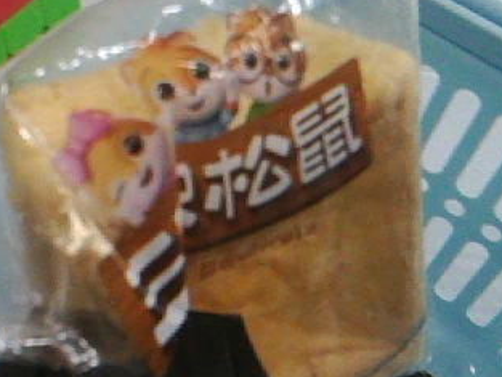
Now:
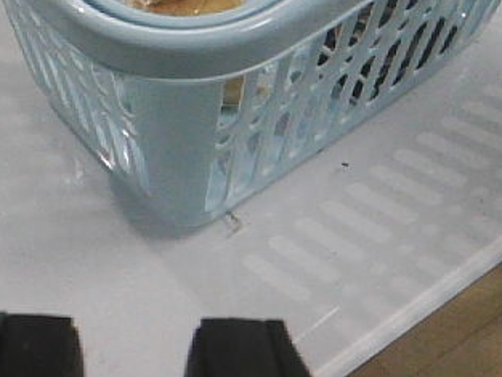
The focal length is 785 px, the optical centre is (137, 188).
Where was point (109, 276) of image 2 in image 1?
out of view
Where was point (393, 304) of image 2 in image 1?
out of view
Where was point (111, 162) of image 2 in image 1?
out of view
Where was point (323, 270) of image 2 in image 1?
out of view
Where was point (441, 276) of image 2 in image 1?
out of view
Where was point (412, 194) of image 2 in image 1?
out of view
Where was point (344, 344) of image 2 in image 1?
out of view
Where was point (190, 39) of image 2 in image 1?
out of view
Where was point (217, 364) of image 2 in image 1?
on the gripper
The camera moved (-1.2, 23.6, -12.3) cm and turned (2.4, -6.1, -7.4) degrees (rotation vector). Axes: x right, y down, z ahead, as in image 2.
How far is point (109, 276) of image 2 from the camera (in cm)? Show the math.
Match in image 1: out of view, so can't triangulate
Depth by eye ≈ 43.0 cm
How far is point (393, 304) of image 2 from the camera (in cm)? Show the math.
Match in image 1: out of view, so can't triangulate
Depth by eye ≈ 41.1 cm
